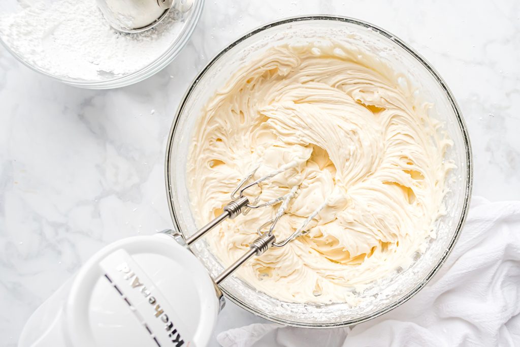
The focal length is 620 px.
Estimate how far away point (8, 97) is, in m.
0.549
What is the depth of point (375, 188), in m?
0.516
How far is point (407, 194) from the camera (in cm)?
52.2
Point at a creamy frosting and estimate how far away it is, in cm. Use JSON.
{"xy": [330, 169], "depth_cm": 53.0}
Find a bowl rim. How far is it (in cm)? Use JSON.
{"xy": [458, 118], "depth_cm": 48.7}
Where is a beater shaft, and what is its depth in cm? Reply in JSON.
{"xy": [223, 216], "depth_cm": 46.0}
